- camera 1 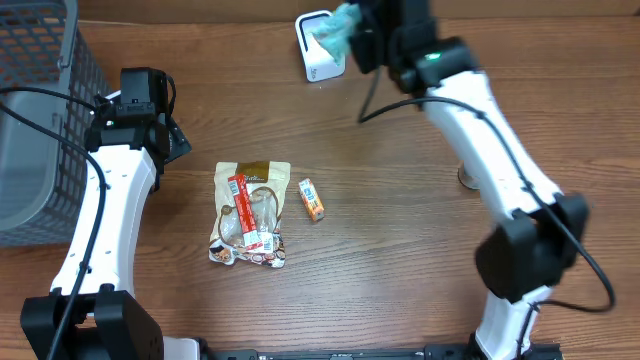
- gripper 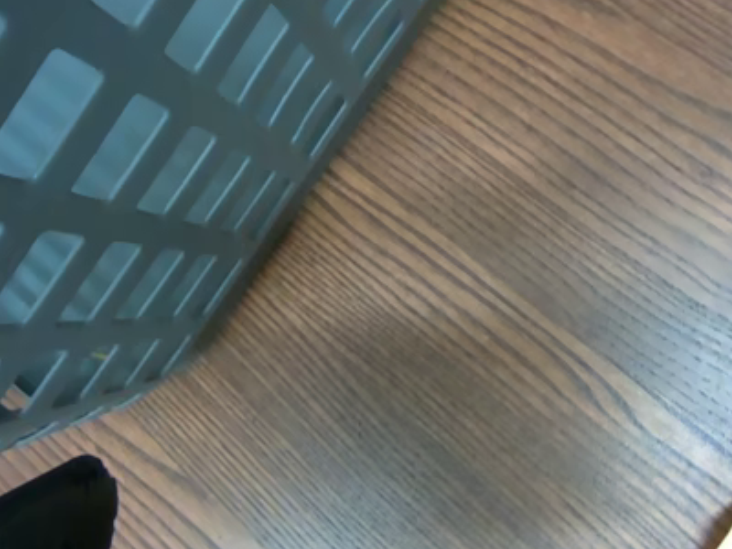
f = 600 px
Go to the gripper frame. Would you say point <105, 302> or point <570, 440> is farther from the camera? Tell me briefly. For point <105, 302> versus point <570, 440>, the deeper object is point <570, 440>.
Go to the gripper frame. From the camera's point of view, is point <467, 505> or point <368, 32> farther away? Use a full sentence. As for point <368, 32> and point <467, 505>, the farther away is point <467, 505>.
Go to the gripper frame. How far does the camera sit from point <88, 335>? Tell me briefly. The range from the camera to point <88, 335> is 6.9 inches.
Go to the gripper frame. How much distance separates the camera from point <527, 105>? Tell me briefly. The distance from the camera to point <527, 105> is 10.1 inches.
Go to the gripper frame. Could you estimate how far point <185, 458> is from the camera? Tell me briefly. The depth at point <185, 458> is 11.2 inches.
